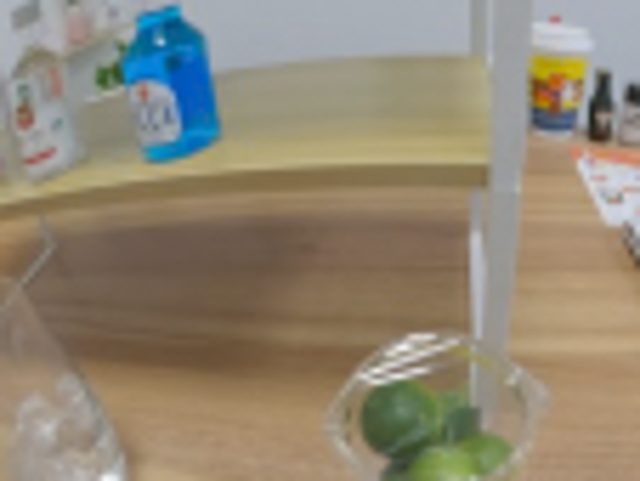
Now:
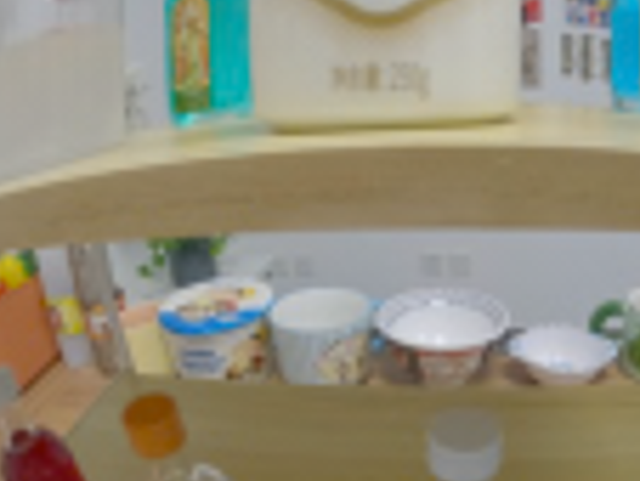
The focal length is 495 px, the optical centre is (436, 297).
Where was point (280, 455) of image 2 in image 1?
hidden
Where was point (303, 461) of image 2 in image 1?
hidden
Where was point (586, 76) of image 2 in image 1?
out of view
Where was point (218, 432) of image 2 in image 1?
hidden
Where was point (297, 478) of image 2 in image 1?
hidden
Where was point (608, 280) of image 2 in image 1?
hidden
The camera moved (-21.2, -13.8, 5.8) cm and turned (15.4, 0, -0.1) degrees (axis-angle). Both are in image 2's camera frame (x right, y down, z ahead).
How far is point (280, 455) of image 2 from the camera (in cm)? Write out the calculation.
In image 1: hidden, so can't triangulate
Depth ≈ 24.7 cm
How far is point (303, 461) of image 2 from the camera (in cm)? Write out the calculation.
In image 1: hidden, so can't triangulate
Depth ≈ 24.4 cm
